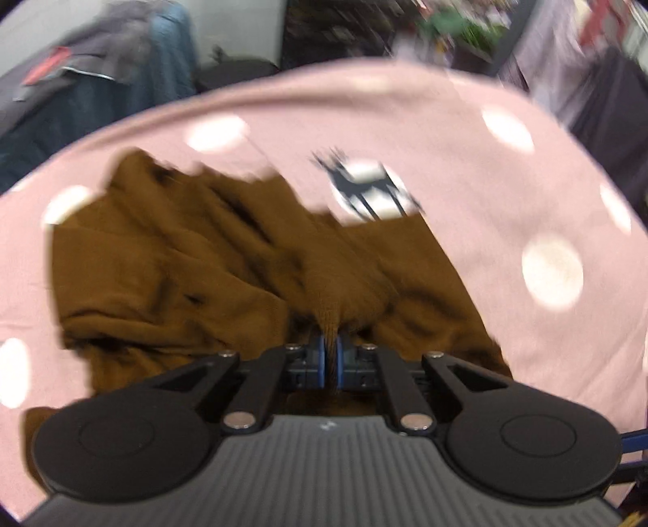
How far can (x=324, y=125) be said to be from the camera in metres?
0.287

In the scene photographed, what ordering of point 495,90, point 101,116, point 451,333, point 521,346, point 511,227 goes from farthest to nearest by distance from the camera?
point 101,116
point 495,90
point 511,227
point 521,346
point 451,333

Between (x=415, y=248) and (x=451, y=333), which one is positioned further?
(x=415, y=248)

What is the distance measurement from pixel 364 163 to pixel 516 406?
0.242 m

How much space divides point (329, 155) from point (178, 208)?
0.146m

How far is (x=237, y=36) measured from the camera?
36.10 inches

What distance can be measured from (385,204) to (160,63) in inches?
26.82

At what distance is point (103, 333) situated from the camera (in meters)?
0.139

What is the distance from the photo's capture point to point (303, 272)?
6.37 inches

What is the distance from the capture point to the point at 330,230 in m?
0.185

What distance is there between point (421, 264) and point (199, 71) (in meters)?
1.031

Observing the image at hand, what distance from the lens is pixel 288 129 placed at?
0.285m

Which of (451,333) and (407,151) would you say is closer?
(451,333)

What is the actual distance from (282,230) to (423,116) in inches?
8.93

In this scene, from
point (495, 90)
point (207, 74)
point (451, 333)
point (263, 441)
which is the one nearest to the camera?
point (263, 441)

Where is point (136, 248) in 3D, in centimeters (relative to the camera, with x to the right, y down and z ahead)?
(-12.7, -1.0, 17.2)

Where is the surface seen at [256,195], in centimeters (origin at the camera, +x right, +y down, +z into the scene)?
(-4.5, -4.4, 18.9)

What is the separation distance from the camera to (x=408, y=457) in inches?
2.00

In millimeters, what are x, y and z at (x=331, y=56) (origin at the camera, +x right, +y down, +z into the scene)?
(15, -607, 729)

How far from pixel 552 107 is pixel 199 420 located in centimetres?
154.9

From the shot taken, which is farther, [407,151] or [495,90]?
[495,90]

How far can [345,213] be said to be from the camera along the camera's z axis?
0.237 meters

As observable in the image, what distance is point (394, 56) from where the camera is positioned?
73.5 cm
